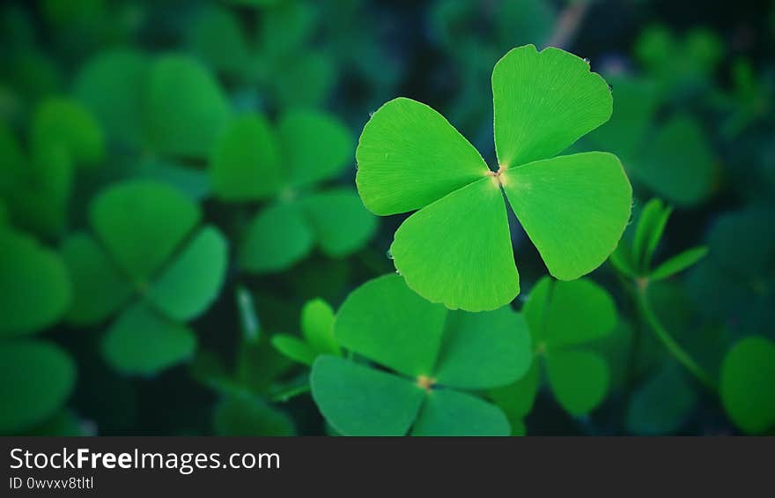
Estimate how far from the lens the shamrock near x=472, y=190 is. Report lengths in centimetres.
11.0 centimetres
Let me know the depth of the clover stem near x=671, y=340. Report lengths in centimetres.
13.7 centimetres
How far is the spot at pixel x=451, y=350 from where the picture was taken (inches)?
4.8 inches
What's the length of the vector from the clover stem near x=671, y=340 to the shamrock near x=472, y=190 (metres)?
0.044 metres
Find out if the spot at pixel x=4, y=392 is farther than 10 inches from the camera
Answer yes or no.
No
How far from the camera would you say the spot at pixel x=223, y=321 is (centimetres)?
17.3 centimetres
